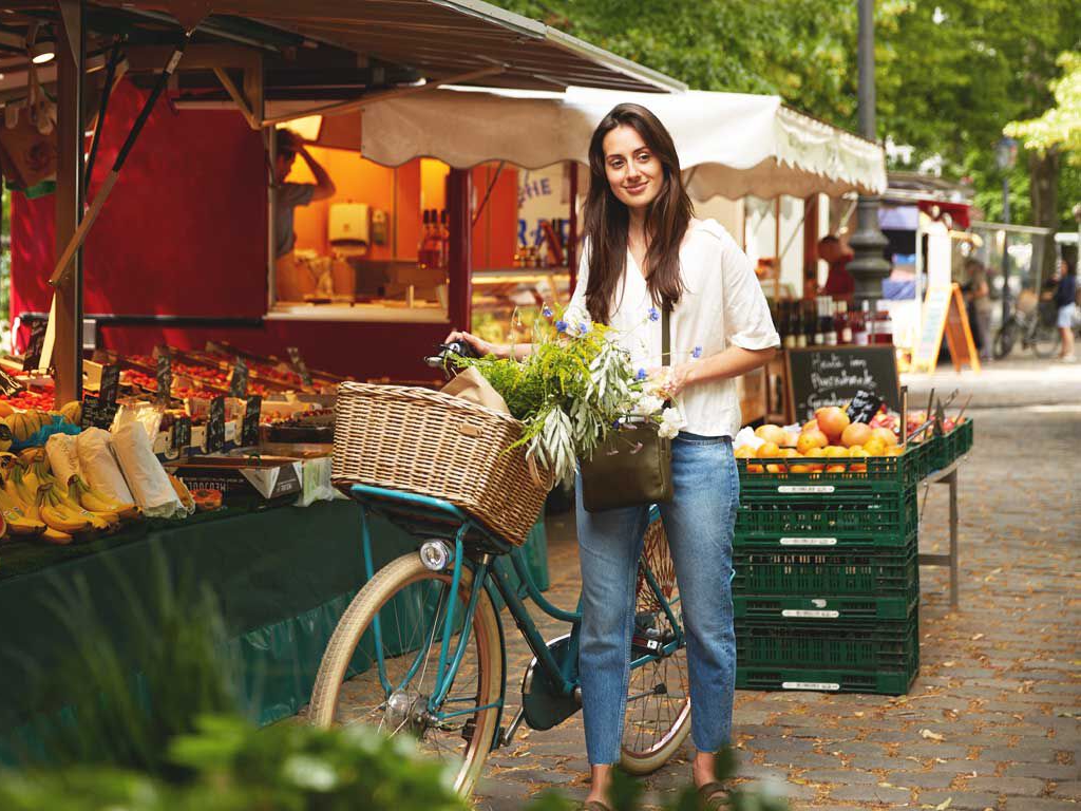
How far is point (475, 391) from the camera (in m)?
4.309
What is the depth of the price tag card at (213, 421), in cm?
718.8
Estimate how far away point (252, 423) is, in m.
7.508
